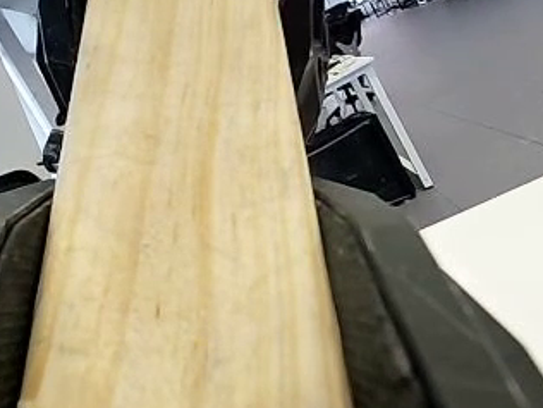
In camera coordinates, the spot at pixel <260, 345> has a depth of 0.07 metres.
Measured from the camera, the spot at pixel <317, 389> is 0.07 metres away.
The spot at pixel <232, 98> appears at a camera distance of 0.09 metres.
